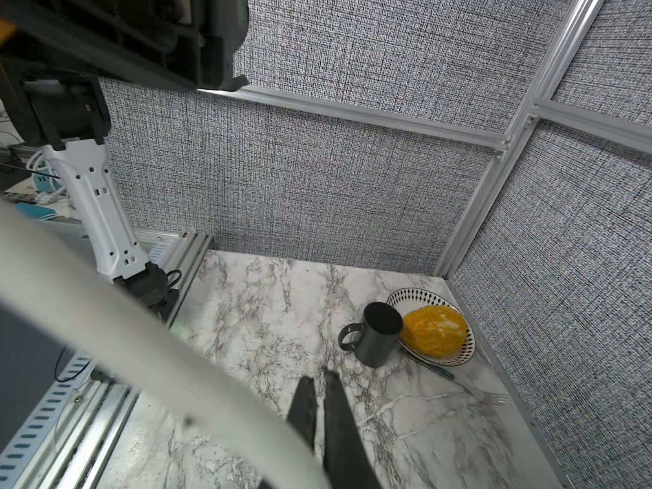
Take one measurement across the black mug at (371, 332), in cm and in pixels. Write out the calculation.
Actual span ≈ 11.8 cm
Edges: (356, 356), (390, 306)
Apparent span = √((390 - 356)² + (356 - 306)²) = 60 px
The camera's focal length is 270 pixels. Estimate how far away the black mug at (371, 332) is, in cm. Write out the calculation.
Depth = focal length · actual span / apparent span = 270 · 11.8 / 60 = 53.1 cm
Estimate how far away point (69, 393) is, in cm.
42.5
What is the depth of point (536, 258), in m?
0.616
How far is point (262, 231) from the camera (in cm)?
80.2
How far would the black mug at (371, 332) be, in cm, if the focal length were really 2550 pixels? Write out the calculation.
Depth = focal length · actual span / apparent span = 2550 · 11.8 / 60 = 501.5 cm
